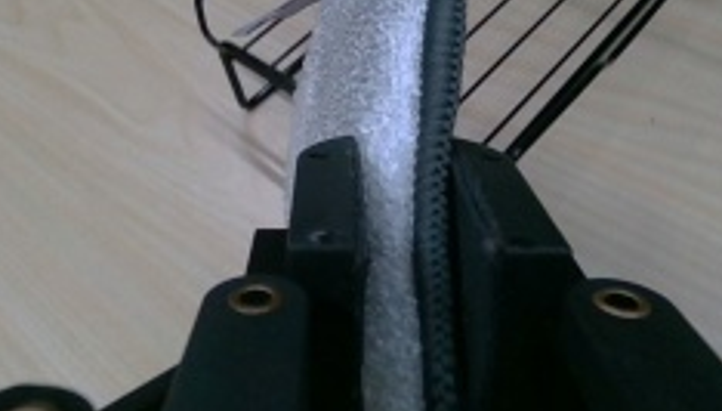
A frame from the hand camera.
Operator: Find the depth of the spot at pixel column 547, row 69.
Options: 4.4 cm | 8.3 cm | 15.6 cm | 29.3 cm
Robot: 29.3 cm
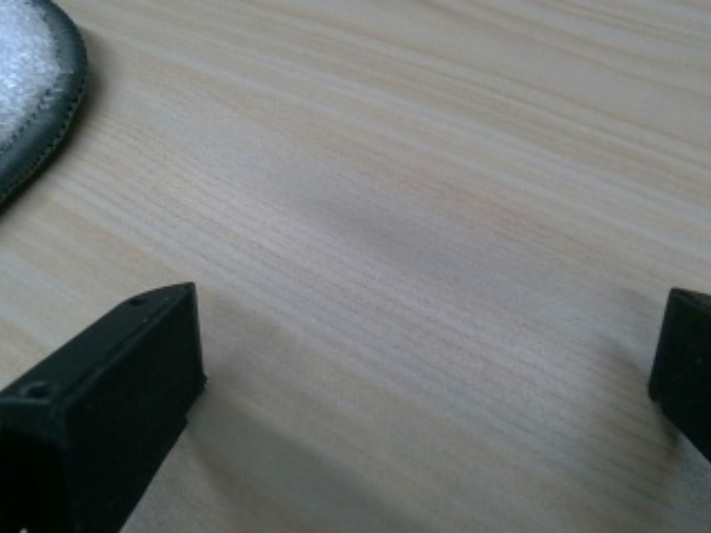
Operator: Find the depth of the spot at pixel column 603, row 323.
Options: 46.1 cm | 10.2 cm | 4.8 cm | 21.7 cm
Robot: 10.2 cm
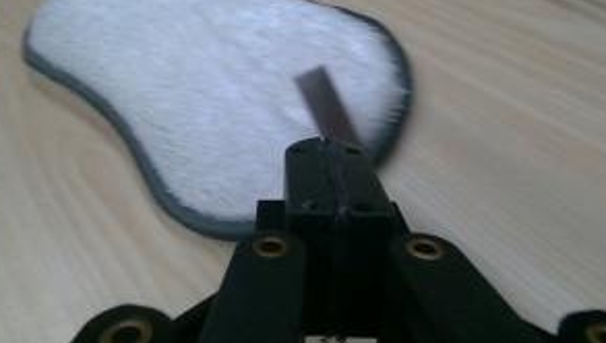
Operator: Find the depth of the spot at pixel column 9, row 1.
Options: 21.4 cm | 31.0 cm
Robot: 21.4 cm
